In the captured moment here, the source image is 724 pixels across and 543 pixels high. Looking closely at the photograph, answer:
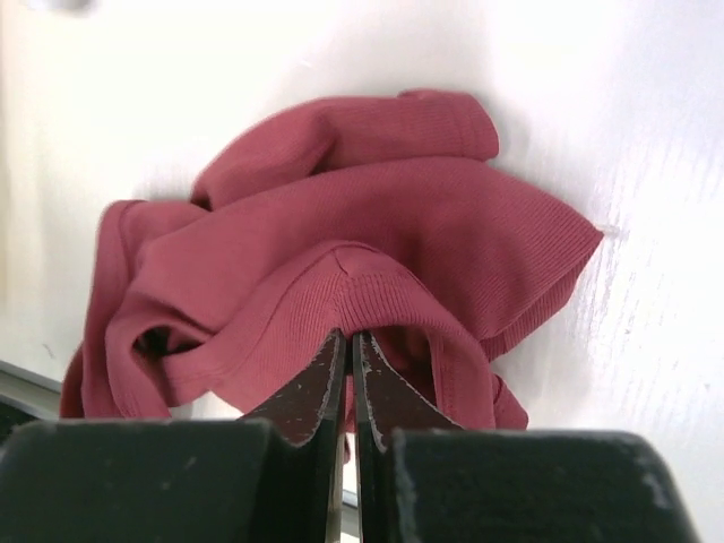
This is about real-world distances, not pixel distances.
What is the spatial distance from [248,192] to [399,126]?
3.01 inches

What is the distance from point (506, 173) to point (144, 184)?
0.708 feet

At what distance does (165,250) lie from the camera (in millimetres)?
215

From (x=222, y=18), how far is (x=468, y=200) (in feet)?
0.556

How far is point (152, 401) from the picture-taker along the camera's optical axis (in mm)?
239

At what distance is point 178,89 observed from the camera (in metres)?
0.254

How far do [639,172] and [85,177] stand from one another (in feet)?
1.051

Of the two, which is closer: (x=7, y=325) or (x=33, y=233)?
(x=33, y=233)

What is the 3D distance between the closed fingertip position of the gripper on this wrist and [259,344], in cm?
6.0

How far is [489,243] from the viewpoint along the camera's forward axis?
0.592 ft

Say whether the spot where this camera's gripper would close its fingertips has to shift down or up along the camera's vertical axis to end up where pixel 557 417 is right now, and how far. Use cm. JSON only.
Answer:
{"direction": "down", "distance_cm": 4.8}

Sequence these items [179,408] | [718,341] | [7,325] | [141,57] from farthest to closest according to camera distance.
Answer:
[7,325] → [179,408] → [141,57] → [718,341]

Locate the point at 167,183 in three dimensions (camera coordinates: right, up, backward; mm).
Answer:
(-118, 56, -269)

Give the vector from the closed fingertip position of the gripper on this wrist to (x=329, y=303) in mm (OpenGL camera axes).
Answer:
(-7, 10, -5)

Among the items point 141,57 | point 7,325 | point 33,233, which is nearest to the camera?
point 141,57

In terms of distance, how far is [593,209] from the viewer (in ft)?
0.622

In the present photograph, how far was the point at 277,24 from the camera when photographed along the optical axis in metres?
0.225

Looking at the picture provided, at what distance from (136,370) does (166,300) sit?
4.5cm

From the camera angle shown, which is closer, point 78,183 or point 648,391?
point 648,391

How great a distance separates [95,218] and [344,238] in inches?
8.03

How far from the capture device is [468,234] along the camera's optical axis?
0.599ft

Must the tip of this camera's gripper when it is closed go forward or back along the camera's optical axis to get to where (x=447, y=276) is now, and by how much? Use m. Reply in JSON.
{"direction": "forward", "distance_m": 0.038}

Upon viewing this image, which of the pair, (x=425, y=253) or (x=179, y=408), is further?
(x=179, y=408)

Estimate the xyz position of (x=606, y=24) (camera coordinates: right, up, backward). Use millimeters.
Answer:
(98, 101, -176)

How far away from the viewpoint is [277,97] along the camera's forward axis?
9.16 inches

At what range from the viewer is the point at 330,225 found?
0.188 metres

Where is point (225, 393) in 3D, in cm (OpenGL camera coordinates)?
(-6.9, -5.9, -22.3)
